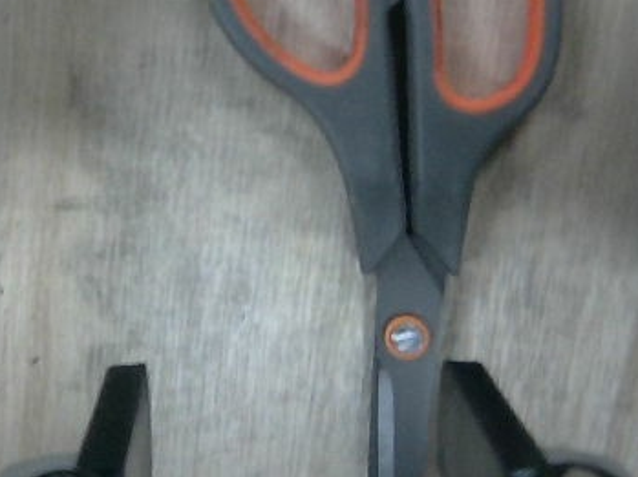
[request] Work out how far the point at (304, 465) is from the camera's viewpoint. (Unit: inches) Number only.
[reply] 8.6
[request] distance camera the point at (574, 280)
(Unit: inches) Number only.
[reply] 8.4
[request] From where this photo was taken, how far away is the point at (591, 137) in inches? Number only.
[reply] 8.2
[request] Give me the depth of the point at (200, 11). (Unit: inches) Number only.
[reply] 7.8
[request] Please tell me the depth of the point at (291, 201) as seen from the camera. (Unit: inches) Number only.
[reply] 8.2
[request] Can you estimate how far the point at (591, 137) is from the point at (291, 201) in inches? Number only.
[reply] 2.9
